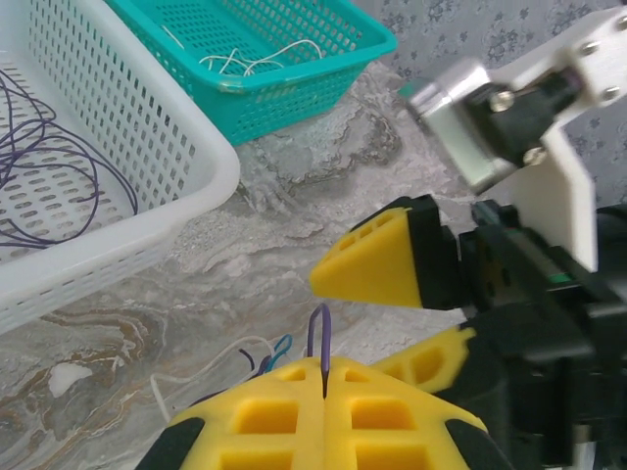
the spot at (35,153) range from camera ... 30.4 cm.
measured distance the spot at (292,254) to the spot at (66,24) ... 25.8 cm.
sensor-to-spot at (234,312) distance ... 28.4 cm.
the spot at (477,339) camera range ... 10.4 cm.
